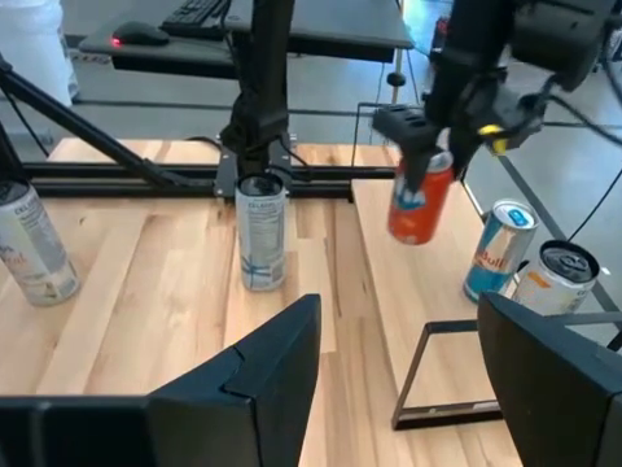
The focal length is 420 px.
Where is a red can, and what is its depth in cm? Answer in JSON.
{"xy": [415, 209], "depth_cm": 49.7}
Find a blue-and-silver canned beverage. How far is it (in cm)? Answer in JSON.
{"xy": [259, 188], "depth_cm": 48.6}
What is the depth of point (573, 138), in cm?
301.6
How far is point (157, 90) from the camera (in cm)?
277.4
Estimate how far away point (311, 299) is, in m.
0.102
